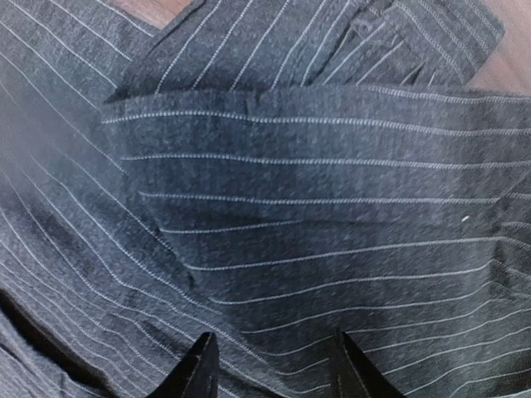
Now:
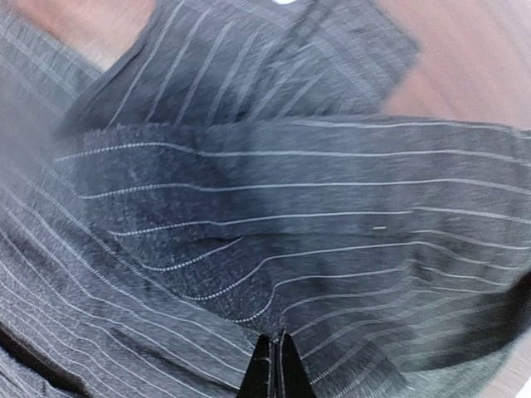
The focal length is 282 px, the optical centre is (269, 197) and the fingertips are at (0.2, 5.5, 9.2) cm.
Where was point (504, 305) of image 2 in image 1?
out of view
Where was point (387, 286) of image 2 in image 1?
[467, 291]
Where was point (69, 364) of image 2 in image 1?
[92, 357]
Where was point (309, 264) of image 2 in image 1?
[381, 261]
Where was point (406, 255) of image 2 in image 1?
[488, 253]
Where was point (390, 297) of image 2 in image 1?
[469, 305]
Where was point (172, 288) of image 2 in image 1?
[221, 277]
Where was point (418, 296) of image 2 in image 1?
[494, 306]
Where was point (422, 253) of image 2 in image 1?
[504, 251]
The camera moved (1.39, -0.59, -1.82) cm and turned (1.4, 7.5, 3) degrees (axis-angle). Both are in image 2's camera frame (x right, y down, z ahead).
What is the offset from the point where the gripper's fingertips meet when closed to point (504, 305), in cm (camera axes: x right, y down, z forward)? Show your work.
Same point in image 1: out of view, so can't triangulate
Depth by eye ≈ 13.5 cm
Right of the camera ≈ 16.1 cm
Down from the camera ≈ 7.4 cm
From the fingertips = (right, down, depth) - fingertips = (16.1, 7.4, 13.5) - (0.2, 5.5, 9.2) = (15.9, 1.9, 4.3) cm
Would closing now pinch that exact spot? no
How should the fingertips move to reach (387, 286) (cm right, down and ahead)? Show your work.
Same point in image 1: (467, 291)
Lens distortion: too large to triangulate
Depth by eye ≈ 12.5 cm
Right of the camera ≈ 5.7 cm
Down from the camera ≈ 4.4 cm
From the fingertips = (right, down, depth) - fingertips = (5.7, 4.4, 12.5) - (0.2, 5.5, 9.2) = (5.5, -1.1, 3.3) cm
Would closing now pinch that exact spot? no
